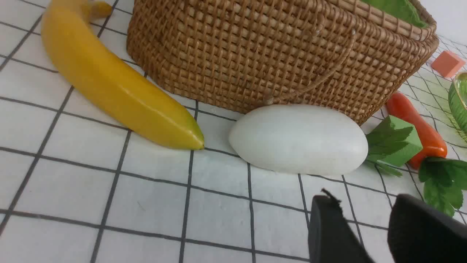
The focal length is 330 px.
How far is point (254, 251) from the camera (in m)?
0.227
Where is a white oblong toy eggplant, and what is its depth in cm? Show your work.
Location: (299, 138)
Endpoints: (229, 134), (367, 143)
Apparent span = √((367 − 229)² + (143 − 134)²) = 138 px
Actual span ≈ 12.0 cm
Depth = focal length × actual span ÷ apparent span = 330 × 12.0 ÷ 138 = 28.7 cm
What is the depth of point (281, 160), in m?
0.261
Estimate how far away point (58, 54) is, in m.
0.244
